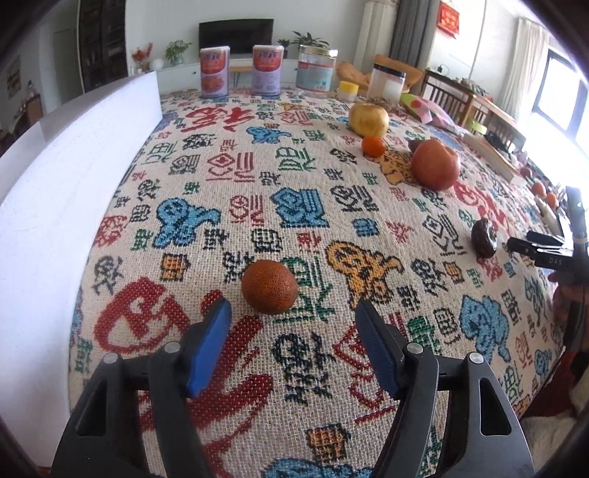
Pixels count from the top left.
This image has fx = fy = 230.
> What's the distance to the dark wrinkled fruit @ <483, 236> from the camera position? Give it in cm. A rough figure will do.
17 centimetres
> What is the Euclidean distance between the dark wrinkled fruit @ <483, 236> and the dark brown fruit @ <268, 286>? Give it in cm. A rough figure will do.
22 centimetres
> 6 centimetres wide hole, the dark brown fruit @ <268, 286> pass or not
yes
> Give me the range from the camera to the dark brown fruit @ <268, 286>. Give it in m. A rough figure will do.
0.11 metres
